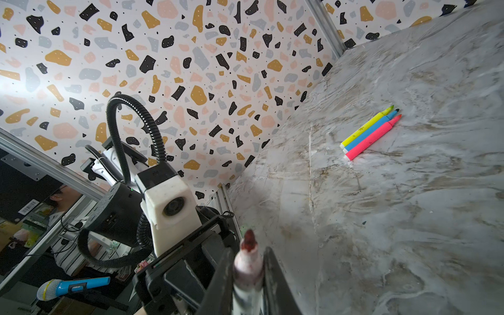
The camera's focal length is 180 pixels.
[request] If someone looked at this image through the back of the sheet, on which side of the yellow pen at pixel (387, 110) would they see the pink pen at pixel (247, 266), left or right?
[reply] right
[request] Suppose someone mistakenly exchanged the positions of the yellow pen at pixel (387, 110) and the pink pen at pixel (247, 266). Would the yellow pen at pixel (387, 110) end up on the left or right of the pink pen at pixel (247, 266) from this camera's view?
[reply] left
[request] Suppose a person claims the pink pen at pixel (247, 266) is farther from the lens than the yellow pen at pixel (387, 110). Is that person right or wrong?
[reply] wrong
